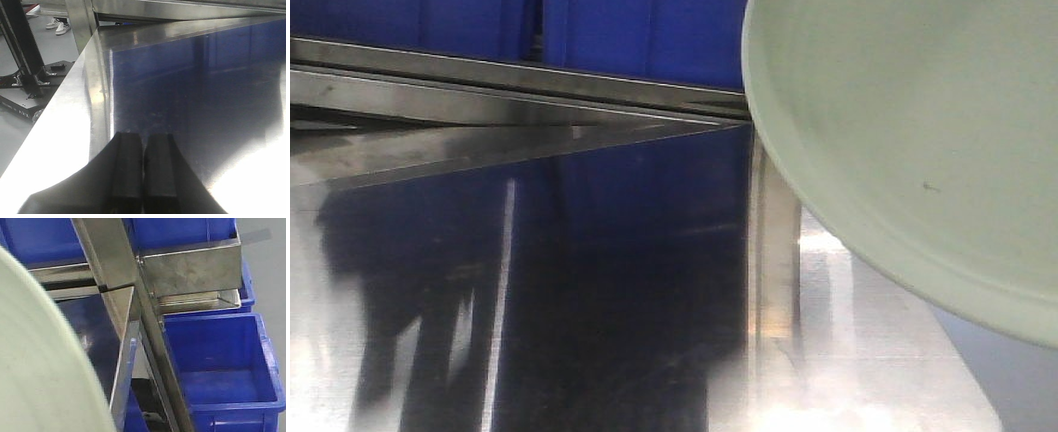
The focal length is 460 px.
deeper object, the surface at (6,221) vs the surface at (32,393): the surface at (6,221)
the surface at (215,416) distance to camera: 94.2 cm
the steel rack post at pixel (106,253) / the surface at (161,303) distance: 13.0 cm
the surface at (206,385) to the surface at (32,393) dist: 114.0 cm
